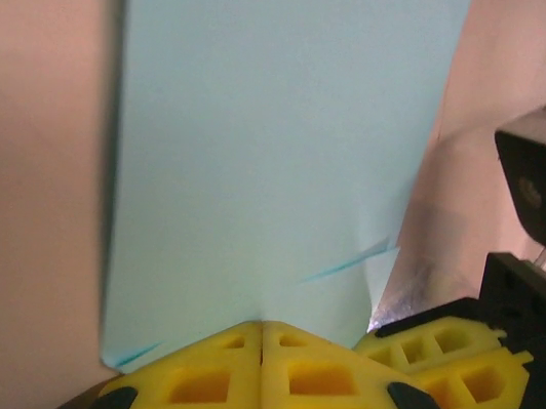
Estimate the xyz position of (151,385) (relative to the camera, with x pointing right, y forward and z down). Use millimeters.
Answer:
(-20, 64, 29)

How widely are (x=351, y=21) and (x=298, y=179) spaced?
0.116ft

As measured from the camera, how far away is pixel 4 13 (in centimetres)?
4.1

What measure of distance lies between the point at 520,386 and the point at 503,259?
62 mm

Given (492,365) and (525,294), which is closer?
(492,365)

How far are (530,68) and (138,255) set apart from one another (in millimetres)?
211

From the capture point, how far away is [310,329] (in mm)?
117

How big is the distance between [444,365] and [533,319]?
40mm

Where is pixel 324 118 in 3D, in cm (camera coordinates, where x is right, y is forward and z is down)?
(1.1, 8.9, -1.9)

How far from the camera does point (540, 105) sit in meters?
0.238

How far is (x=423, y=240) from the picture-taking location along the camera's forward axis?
164mm

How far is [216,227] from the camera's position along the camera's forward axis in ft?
0.247

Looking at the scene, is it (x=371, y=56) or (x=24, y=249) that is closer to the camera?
(x=24, y=249)

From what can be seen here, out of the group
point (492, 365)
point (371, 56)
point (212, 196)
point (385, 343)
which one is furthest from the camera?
point (385, 343)

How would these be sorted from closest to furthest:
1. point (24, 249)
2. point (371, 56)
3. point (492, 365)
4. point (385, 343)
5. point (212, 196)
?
point (24, 249)
point (212, 196)
point (371, 56)
point (492, 365)
point (385, 343)

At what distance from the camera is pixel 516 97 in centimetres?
19.6

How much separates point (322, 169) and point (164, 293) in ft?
0.149

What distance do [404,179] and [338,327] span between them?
0.169 ft

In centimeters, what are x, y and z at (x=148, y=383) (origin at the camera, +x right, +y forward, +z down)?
(-2.0, 6.5, 2.9)

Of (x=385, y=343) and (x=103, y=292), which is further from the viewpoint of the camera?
(x=385, y=343)

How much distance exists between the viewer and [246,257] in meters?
0.085

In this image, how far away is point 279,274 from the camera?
0.314 ft

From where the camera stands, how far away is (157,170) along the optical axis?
0.062 meters
